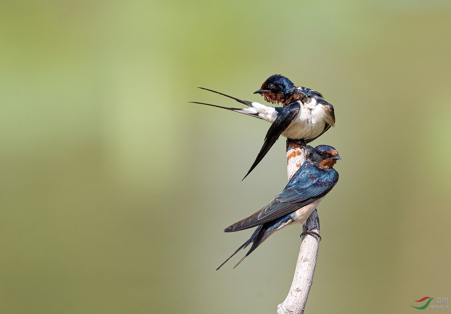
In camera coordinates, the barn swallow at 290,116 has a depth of 51 centimeters.
